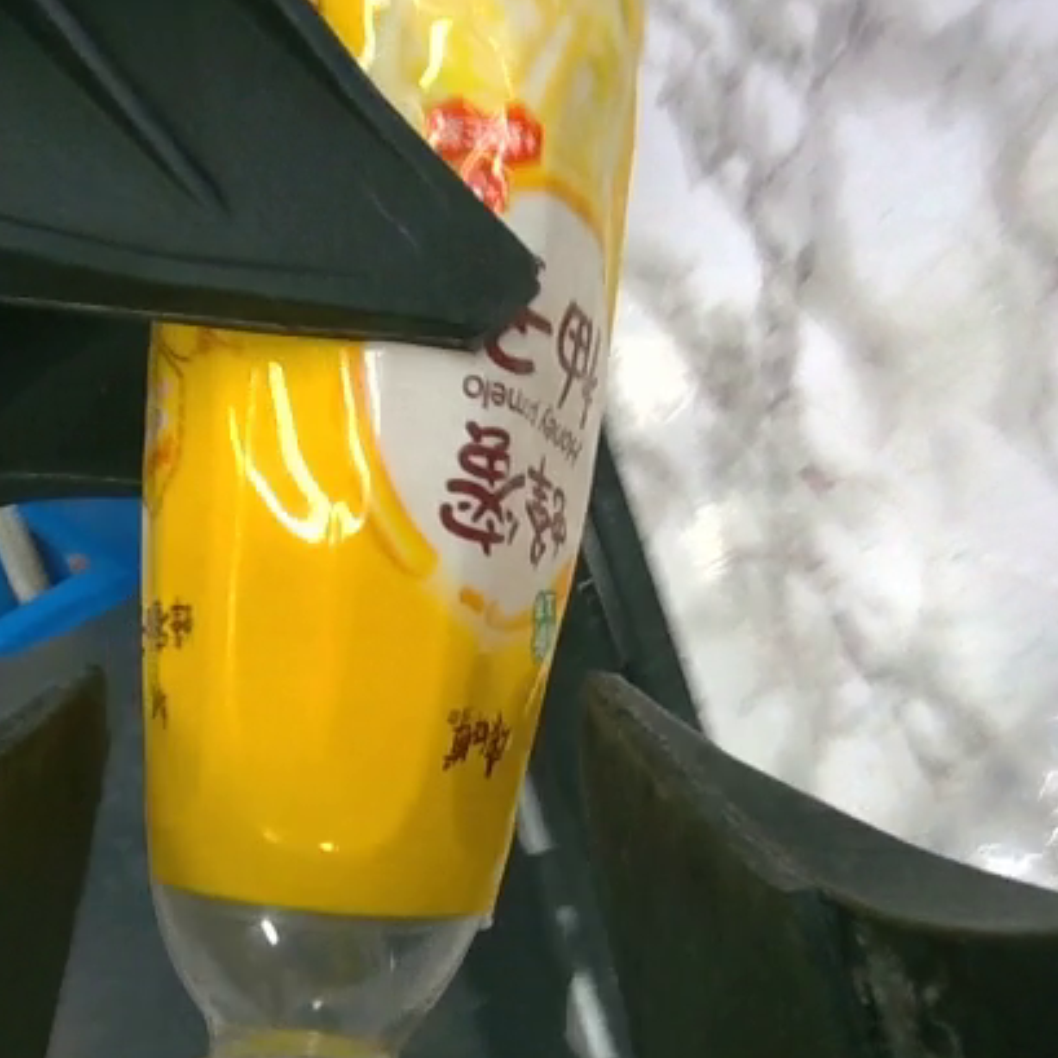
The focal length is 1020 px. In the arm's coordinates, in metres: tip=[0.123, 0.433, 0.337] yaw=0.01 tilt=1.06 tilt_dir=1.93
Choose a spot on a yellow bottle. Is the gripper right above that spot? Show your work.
Yellow bottle: pixel (366, 513)
Where the gripper would land: (348, 694)
Offset right in the image ≈ 0.021 m
Offset up in the image ≈ 0.022 m
Image right, in the arm's axes = (cos(yaw), sin(yaw)) = (cos(0.01), sin(0.01)) = (1.000, 0.010)
Image up, in the arm's axes = (-sin(yaw), cos(yaw)) = (-0.010, 1.000)
Move = offset right × image right + offset up × image up = 0.021 × (1.000, 0.010) + 0.022 × (-0.010, 1.000) = (0.021, 0.022) m
New position = tip + move = (0.123, 0.433) + (0.021, 0.022) = (0.144, 0.455) m
Length of the move = √(0.021² + 0.022²) = 0.030 m
Lined up (within 0.02 m)? 0.030 ≥ 0.02, so no
